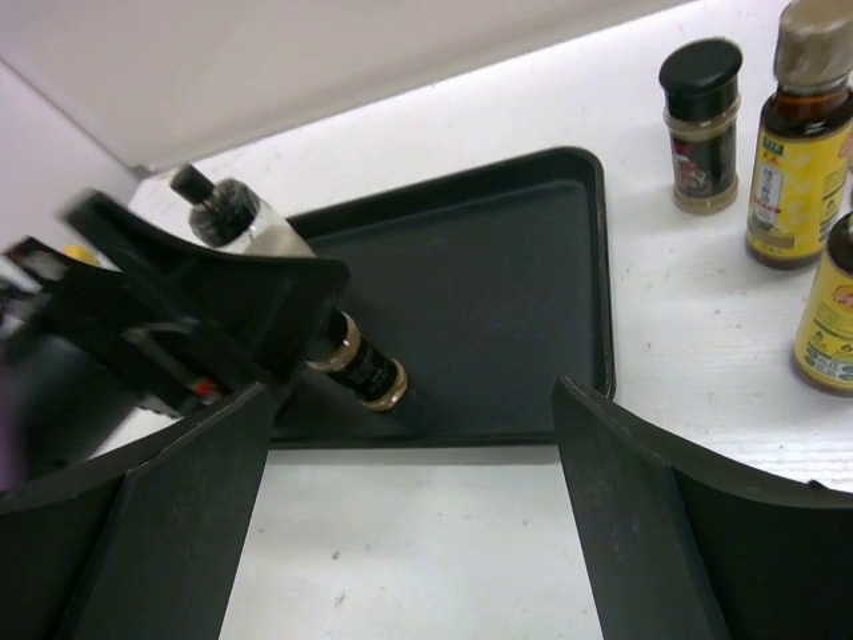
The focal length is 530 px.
> Side of the slim yellow-labelled bottle located at (824, 336) with respect to the end effector: left or right?
Right, judging by the image.
> What's the spacing between the jaw tips and the black rectangular tray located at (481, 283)?
Roughly 26.5 cm.
> The slim yellow-labelled bottle located at (824, 336): how far in front of the fingers, along the direction the hand points?
6.6 cm in the pointing direction.
